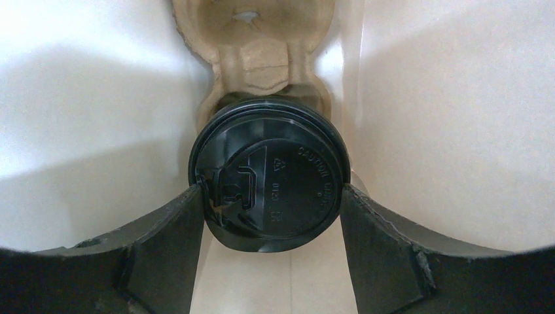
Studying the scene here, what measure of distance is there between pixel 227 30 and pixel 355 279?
0.154 meters

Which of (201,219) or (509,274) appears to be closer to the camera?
(509,274)

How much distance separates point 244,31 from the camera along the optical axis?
173mm

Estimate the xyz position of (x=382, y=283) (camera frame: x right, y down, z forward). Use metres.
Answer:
(0.034, 0.040, 0.090)

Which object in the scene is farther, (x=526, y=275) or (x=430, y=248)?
(x=430, y=248)

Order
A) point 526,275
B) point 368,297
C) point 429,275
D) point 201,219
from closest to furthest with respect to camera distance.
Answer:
point 526,275
point 429,275
point 368,297
point 201,219

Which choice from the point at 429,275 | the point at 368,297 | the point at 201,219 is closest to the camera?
the point at 429,275

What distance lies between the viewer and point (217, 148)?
0.138 meters

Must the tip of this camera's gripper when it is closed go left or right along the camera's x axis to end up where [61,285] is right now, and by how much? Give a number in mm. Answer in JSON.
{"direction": "left", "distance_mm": 38}

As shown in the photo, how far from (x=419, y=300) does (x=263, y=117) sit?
0.308ft

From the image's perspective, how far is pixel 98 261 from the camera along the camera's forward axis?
0.058 m

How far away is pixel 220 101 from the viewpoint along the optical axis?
180 mm

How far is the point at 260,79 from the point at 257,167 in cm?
6.6

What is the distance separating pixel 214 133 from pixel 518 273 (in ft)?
0.390

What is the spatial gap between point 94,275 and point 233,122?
3.53 inches

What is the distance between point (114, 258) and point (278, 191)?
8.8cm

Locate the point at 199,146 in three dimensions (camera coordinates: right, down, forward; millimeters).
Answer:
(-38, -6, 140)

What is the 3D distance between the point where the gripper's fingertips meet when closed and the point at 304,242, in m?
0.034

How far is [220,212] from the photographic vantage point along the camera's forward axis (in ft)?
0.480

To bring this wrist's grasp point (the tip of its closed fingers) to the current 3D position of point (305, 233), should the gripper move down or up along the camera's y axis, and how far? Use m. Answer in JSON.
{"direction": "down", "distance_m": 0.024}

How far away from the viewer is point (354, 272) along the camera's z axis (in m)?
0.121

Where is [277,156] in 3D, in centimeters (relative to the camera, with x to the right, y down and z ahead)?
(0.1, -0.1, 13.7)

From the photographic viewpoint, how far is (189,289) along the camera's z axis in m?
0.116

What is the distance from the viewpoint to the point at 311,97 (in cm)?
18.9

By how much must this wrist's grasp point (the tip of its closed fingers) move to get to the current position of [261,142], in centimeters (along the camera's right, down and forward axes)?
(-0.5, -2.4, -1.5)

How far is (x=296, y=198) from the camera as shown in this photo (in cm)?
14.5

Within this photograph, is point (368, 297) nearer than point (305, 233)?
Yes
